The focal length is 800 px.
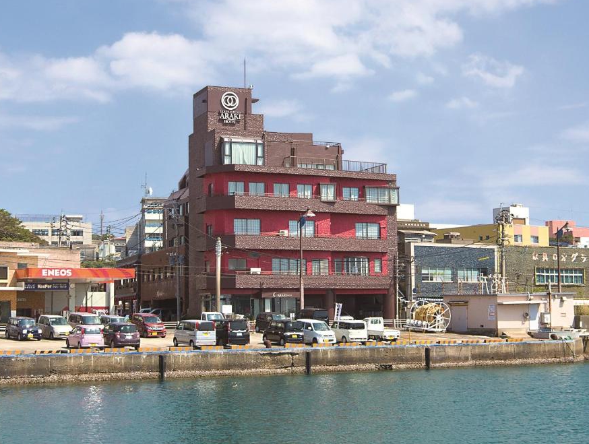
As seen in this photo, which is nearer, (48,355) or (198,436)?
(198,436)

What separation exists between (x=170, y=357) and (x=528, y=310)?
132 ft

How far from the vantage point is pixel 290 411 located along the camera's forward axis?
1709 inches

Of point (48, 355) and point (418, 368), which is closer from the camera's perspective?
point (48, 355)

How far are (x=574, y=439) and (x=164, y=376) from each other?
87.6 feet

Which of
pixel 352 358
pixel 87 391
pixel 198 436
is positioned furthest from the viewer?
pixel 352 358

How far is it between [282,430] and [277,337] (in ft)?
79.1

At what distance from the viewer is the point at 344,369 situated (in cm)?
5910

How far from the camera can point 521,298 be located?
78.4 metres

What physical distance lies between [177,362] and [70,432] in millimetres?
17209

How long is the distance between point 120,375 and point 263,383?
944 cm

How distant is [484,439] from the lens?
38.1 metres

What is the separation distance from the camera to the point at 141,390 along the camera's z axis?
1952 inches

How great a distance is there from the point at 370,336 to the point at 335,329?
307cm

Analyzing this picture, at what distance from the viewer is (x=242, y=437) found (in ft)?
123

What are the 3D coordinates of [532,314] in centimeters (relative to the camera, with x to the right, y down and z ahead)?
(2348, 918, 7947)

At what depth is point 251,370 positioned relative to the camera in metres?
56.2

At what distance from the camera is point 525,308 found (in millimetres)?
79092

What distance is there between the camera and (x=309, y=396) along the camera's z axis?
159 feet

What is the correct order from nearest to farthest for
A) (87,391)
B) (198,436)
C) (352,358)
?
1. (198,436)
2. (87,391)
3. (352,358)

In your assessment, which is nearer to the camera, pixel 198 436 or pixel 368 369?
pixel 198 436

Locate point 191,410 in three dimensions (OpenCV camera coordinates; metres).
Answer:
(-5.65, 10.30, 43.63)

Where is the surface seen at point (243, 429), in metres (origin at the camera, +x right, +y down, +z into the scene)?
(-2.49, 10.14, 39.06)
